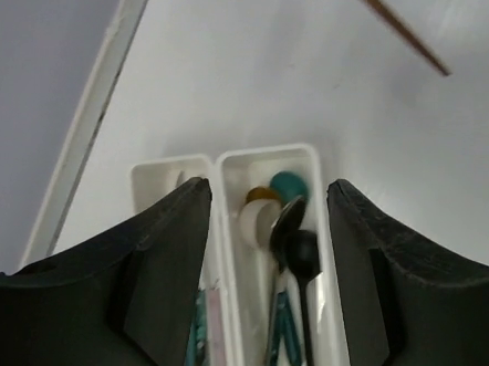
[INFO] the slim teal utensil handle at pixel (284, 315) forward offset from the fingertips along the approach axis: 5 centimetres
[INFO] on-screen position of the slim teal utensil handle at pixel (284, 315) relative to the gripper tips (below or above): below
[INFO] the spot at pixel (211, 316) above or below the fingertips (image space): below
